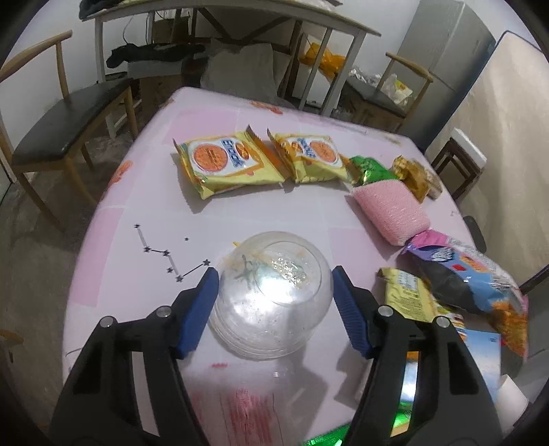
[INFO] point (432, 153) distance from viewpoint: 1440 millimetres
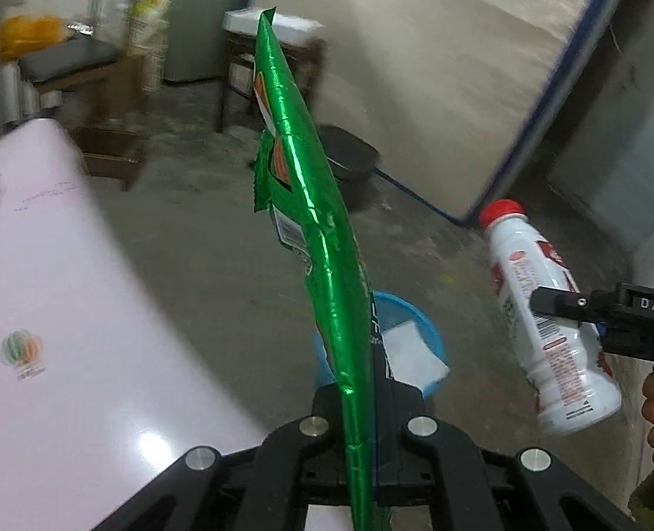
[INFO] point (204, 213) distance from viewpoint: 1086 millimetres
